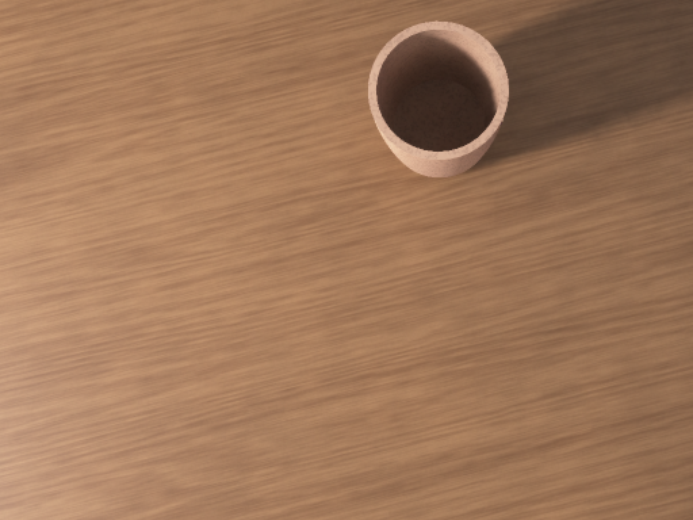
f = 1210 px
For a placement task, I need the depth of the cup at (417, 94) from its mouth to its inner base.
7.2 centimeters
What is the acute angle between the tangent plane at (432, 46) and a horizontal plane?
88 degrees
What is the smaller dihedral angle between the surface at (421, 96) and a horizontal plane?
0 degrees
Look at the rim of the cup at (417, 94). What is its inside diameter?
4.7 centimeters
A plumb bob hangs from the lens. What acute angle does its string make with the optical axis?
6 degrees
